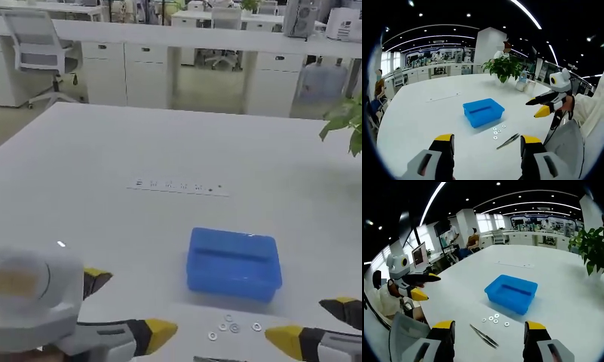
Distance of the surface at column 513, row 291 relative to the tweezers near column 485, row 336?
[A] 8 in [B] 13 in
A
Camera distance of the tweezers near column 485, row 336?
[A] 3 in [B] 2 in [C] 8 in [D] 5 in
C
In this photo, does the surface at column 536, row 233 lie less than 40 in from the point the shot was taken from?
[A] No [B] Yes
A
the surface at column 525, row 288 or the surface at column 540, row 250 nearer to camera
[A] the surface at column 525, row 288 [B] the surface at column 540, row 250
A
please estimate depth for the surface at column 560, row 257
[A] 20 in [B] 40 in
A
